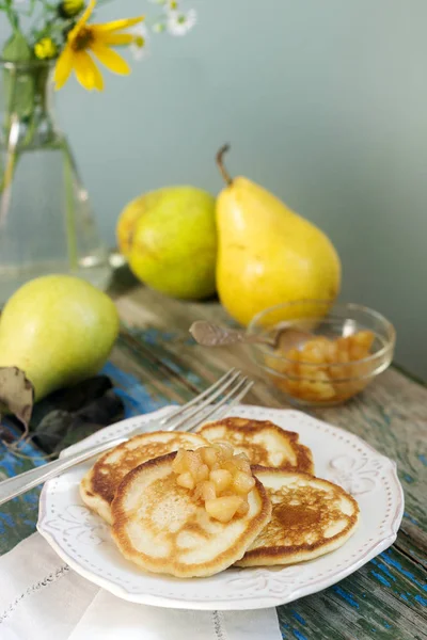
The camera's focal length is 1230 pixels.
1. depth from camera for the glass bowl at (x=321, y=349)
82.1cm.
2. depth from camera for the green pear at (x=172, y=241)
95.6cm.
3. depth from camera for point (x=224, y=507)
62.2cm.
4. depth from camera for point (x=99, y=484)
68.0cm.
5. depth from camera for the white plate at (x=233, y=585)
61.3cm.
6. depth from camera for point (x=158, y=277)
98.3cm.
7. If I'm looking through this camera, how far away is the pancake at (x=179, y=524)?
63.1cm.
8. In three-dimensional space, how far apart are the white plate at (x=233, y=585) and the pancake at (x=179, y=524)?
4.2cm.
